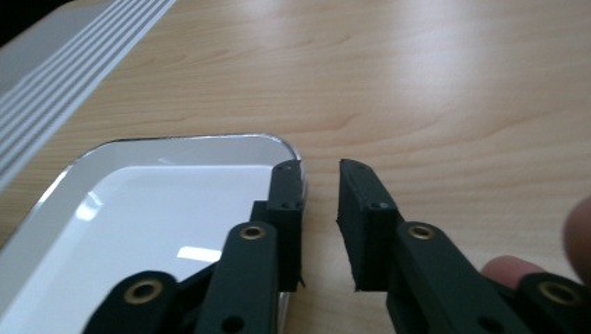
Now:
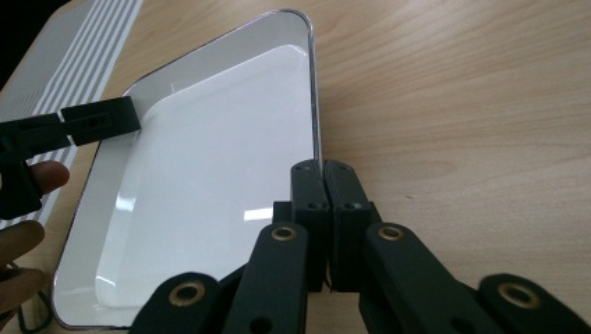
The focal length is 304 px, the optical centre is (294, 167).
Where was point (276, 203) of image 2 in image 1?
on the gripper
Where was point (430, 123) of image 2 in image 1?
hidden
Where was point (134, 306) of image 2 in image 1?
out of view
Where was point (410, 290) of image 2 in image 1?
on the gripper
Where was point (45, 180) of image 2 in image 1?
out of view
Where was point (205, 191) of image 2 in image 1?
hidden
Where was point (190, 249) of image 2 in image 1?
out of view
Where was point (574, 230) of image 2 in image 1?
out of view
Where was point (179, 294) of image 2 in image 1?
on the gripper
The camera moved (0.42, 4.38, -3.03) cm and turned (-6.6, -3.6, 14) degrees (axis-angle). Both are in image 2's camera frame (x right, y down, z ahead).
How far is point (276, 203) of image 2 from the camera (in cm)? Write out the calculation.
Match in image 1: it moves with the camera, so can't triangulate
Depth ≈ 8.8 cm
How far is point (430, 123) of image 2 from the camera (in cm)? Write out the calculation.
Match in image 1: hidden, so can't triangulate
Depth ≈ 15.2 cm
